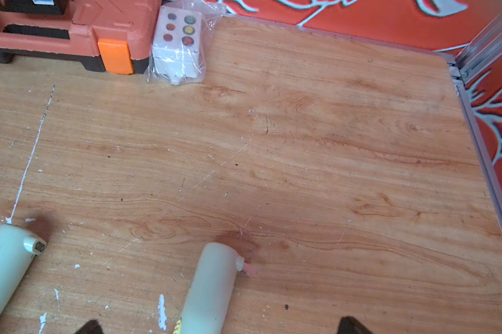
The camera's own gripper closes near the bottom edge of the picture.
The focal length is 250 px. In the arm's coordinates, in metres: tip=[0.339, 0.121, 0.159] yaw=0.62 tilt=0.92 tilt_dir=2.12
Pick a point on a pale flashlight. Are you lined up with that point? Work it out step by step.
Pale flashlight: pixel (208, 301)
Spot straight below the gripper: (210, 326)
Offset right in the picture ≈ -0.002 m
Offset up in the picture ≈ 0.018 m
Picture right, in the arm's axes = (cos(yaw), sin(yaw)) = (cos(0.62), sin(0.62)) = (0.814, 0.581)
Picture up, in the arm's axes = (-sin(yaw), cos(yaw)) = (-0.581, 0.814)
Move = offset right * picture right + offset up * picture up = -0.002 * (0.814, 0.581) + 0.018 * (-0.581, 0.814) = (-0.012, 0.013) m
Goal = tip + move = (0.339, 0.121) + (-0.012, 0.013) = (0.327, 0.134) m
Length of the move = sqrt((-0.012)^2 + 0.013^2) = 0.018 m
Lined up (within 0.02 m)? 0.018 < 0.02, so yes
